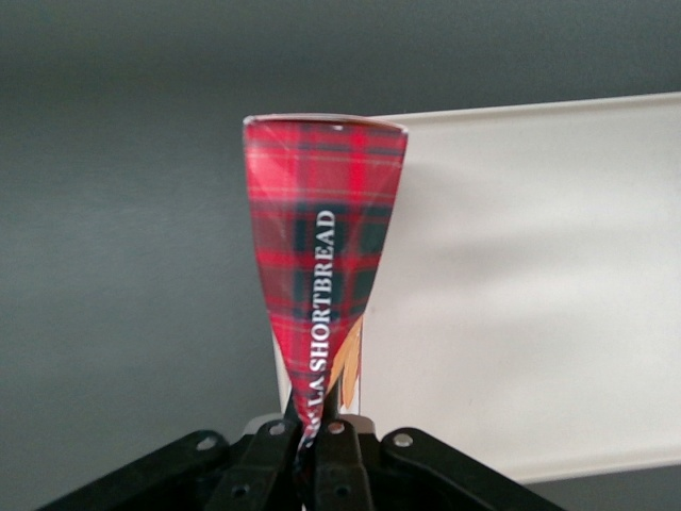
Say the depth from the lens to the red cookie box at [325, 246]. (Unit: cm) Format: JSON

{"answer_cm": 10.6}

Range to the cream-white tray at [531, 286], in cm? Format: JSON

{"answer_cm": 28.9}

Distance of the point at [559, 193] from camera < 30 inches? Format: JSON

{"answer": true}

